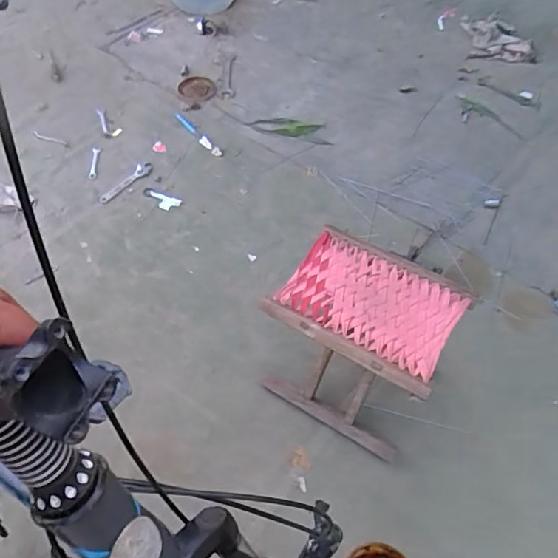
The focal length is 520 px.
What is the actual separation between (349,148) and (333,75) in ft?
0.770

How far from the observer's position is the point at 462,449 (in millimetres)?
1011

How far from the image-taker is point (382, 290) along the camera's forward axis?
0.905m

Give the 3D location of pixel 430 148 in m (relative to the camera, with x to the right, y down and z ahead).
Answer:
(0.428, -0.367, 1.459)

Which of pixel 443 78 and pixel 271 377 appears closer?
pixel 271 377

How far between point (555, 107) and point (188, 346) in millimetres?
1237

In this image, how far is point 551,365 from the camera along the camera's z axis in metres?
1.106

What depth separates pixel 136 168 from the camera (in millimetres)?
1468

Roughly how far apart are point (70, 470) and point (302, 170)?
1198 millimetres

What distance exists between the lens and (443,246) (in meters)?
1.262

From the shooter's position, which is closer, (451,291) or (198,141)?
(451,291)

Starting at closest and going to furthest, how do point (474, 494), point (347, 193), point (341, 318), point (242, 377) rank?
point (341, 318), point (474, 494), point (242, 377), point (347, 193)

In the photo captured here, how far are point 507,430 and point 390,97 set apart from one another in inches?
39.27

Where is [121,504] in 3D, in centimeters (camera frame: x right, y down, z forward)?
(-10.3, 14.7, 33.8)

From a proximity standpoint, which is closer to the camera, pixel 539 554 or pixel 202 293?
pixel 539 554

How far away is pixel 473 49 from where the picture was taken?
1582mm

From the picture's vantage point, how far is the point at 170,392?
1109 millimetres

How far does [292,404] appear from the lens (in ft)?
3.499

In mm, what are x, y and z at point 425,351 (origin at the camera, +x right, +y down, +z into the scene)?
(239, 118, 843)

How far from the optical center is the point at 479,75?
1571 millimetres

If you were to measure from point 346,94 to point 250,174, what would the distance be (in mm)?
373

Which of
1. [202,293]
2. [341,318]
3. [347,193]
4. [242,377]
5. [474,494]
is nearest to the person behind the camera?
[341,318]

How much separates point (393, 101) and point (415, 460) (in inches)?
40.90
